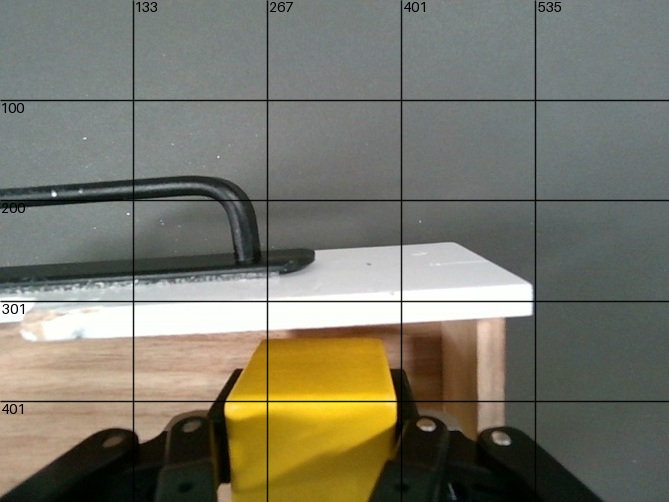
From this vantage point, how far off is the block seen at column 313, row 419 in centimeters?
Somewhere near 11.1 centimetres.
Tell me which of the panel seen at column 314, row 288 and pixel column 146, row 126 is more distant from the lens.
Pixel column 146, row 126 lies farther out.
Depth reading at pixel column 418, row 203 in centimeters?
About 28.6 centimetres from the camera.
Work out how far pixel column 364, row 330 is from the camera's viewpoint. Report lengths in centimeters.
Maybe 17.3 centimetres.
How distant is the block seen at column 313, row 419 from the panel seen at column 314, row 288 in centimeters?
I'd say 3.7 centimetres.
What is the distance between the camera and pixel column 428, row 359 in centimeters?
Its depth is about 17.4 centimetres.
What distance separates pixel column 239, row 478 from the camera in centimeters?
Roughly 11.4 centimetres.
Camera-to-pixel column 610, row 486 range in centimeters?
It's about 33.2 centimetres away.
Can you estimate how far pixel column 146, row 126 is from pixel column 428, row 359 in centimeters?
They're about 23.4 centimetres apart.
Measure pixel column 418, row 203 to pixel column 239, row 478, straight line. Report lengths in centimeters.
Close to 21.6 centimetres.
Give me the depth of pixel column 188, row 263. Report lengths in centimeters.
Pixel column 188, row 263 sits about 14.5 centimetres away.
